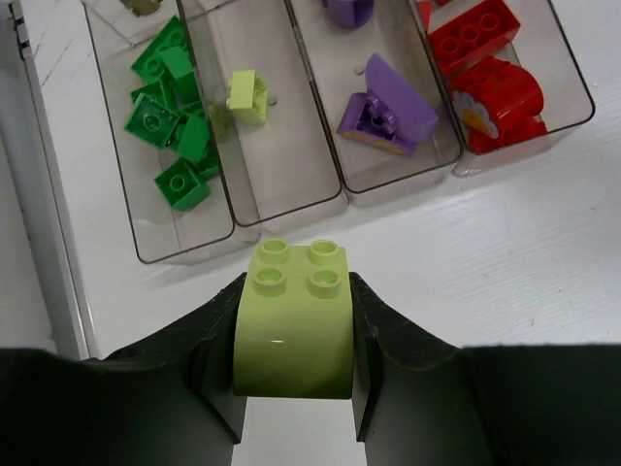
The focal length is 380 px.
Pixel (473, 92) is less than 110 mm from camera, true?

No

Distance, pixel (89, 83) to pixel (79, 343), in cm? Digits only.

25.2

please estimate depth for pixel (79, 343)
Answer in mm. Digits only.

360

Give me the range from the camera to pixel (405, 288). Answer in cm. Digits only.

29.1

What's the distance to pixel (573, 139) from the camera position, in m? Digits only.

0.279

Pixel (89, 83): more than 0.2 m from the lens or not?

Yes

